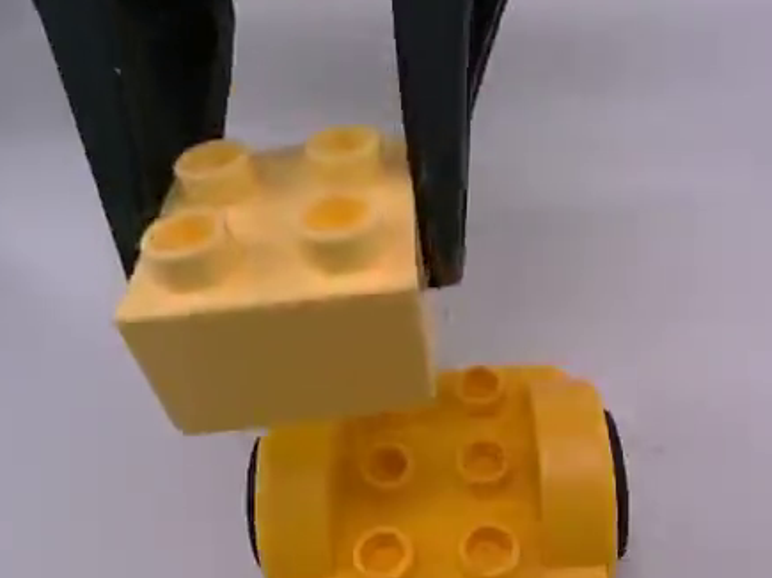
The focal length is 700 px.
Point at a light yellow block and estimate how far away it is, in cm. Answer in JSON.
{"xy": [270, 309], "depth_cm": 7.2}
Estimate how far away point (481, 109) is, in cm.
23.4
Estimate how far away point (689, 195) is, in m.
0.193
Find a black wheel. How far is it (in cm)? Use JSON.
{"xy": [251, 493], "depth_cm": 11.2}
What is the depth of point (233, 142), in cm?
8.9
